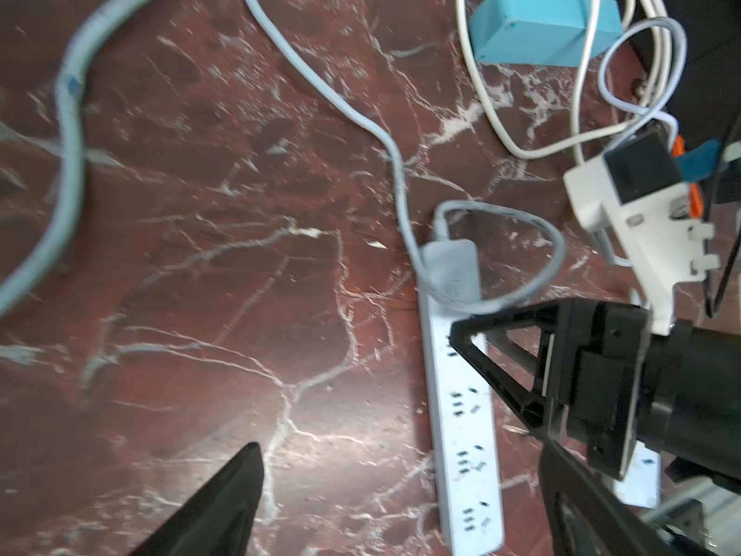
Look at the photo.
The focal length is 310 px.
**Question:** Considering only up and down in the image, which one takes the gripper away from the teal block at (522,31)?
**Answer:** down

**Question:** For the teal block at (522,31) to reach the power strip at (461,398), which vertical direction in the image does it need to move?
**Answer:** down

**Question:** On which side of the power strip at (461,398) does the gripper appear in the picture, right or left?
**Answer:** left

